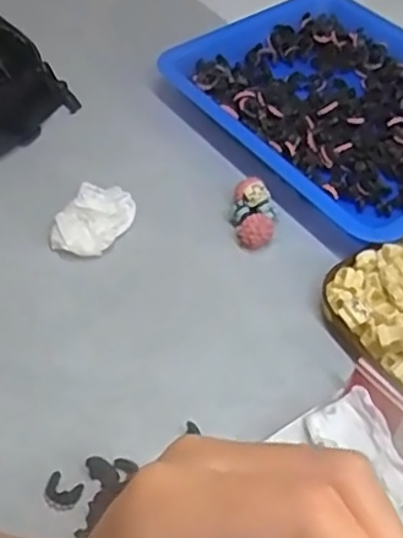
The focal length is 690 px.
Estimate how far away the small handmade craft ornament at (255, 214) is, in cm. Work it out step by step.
Endpoints: (243, 179), (261, 249)
Real size ≈ 4.3 cm
Size in the image = √((261 - 243)² + (249 - 179)²) = 72 px
Distance = focal length × real size / size in the image = 690 × 4.3 / 72 = 41.2 cm
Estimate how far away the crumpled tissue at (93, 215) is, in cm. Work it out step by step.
Endpoints: (53, 220), (134, 220)
Real size ≈ 4.8 cm
Size in the image = 134 - 53 = 81 px
Distance = focal length × real size / size in the image = 690 × 4.8 / 81 = 40.9 cm
